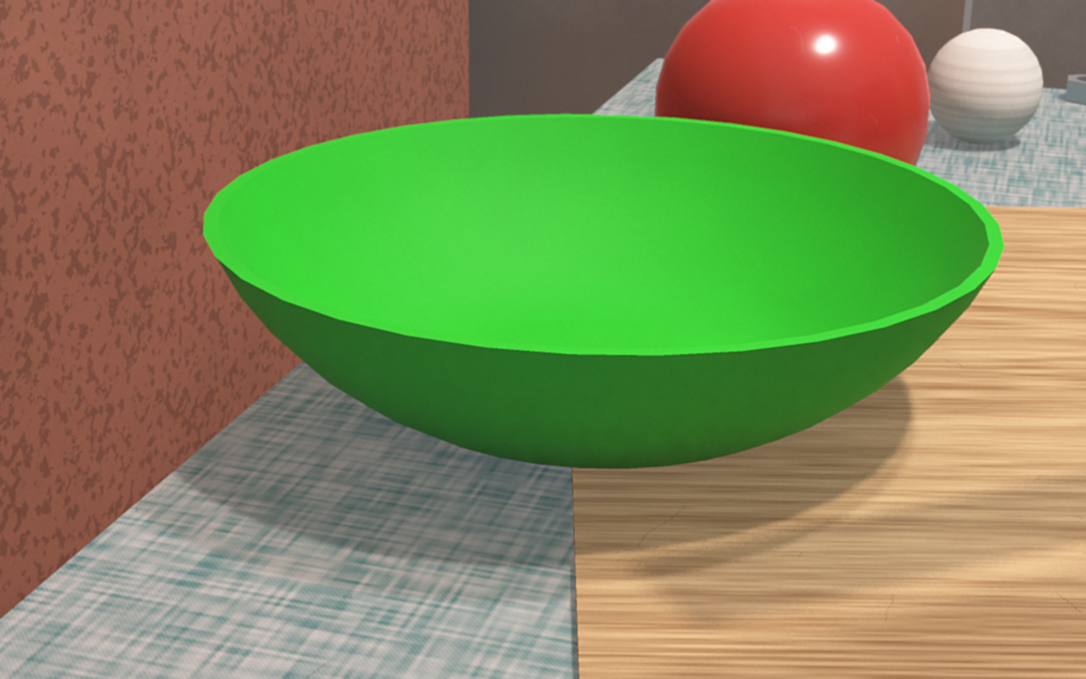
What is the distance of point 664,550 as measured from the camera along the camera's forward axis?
1.016ft

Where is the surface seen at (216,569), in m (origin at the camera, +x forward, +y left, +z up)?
(0.306, 0.059, -0.042)

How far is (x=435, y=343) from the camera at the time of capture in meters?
0.290

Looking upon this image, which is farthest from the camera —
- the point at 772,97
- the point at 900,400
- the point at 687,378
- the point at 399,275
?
the point at 772,97

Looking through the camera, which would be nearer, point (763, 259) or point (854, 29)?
point (763, 259)

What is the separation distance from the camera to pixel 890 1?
1.888m

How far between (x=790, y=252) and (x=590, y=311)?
51mm

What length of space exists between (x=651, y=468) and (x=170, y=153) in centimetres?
23.1

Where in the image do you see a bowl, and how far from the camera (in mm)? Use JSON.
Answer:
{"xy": [601, 277], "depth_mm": 422}

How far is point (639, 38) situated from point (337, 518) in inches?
67.48

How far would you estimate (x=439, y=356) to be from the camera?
29.2 cm

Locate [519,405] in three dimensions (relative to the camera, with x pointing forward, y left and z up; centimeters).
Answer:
(29.7, 0.4, -1.2)

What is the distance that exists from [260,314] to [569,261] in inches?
4.66

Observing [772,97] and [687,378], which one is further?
[772,97]

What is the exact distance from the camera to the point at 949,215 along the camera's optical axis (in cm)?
37.4

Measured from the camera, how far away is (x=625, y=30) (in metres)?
1.989

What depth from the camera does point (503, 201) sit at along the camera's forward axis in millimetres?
429

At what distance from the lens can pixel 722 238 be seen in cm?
42.2
